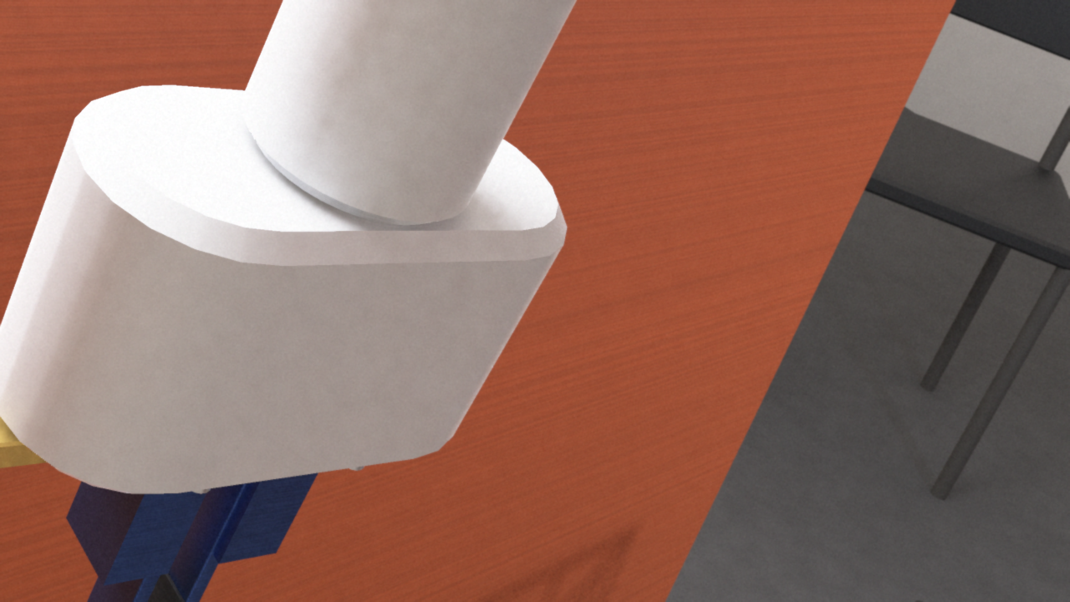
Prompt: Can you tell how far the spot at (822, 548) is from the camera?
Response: Depth: 84.4 inches.

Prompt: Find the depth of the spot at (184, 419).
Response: Somewhere near 9.3 inches.

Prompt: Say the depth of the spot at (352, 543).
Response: Its depth is about 22.4 inches.

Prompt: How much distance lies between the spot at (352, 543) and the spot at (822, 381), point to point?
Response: 83.6 inches

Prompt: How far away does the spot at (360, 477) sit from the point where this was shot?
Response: Estimated at 21.6 inches.

